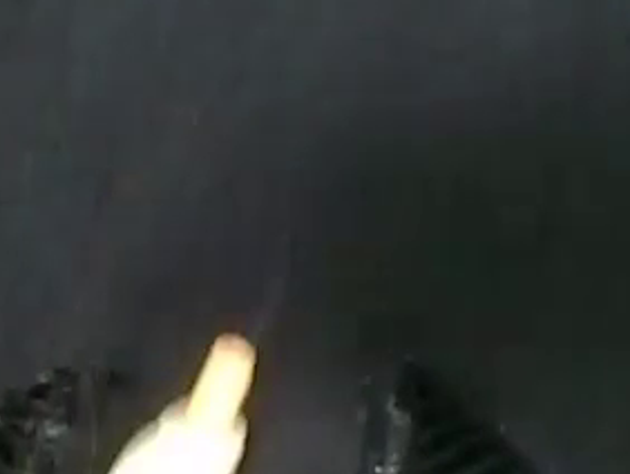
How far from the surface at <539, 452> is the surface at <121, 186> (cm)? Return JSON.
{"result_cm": 6.4}

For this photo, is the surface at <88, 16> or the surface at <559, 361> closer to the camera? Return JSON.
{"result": "surface at <88, 16>"}

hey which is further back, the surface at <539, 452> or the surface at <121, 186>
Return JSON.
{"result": "surface at <539, 452>"}

